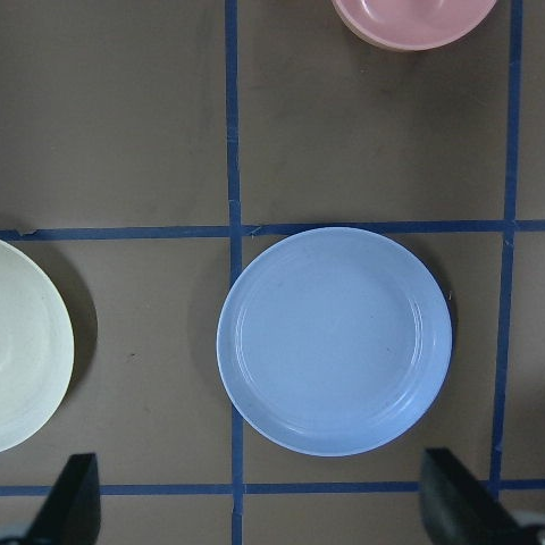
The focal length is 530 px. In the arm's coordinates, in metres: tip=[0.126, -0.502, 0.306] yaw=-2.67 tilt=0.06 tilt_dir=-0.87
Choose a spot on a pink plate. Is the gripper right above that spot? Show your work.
Pink plate: at (402, 25)
Going straight down, the gripper lands at: (236, 318)
Offset right in the image ≈ 0.142 m
Offset up in the image ≈ 0.242 m
Image right, in the arm's axes = (cos(yaw), sin(yaw)) = (cos(-2.67), sin(-2.67)) = (-0.891, -0.454)
Image up, in the arm's axes = (-sin(yaw), cos(yaw)) = (0.454, -0.891)
Move = offset right * image right + offset up * image up = 0.142 * (-0.891, -0.454) + 0.242 * (0.454, -0.891) = (-0.017, -0.280) m
Target = tip + move = (0.126, -0.502) + (-0.017, -0.280) = (0.109, -0.782) m
Length of the move = sqrt((-0.017)^2 + (-0.280)^2) = 0.281 m
Lined up (within 0.02 m)? 0.281 >= 0.02, so no
